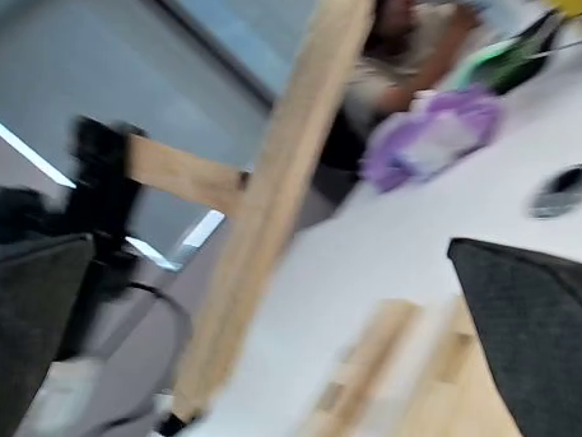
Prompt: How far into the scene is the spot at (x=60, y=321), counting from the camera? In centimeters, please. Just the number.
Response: 7.6

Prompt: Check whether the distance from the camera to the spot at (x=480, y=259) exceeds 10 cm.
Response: No.

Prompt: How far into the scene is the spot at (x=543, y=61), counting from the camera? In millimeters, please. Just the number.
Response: 575

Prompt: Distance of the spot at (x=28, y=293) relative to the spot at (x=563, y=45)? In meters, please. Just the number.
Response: 0.695

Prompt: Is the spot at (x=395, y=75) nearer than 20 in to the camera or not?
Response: No.

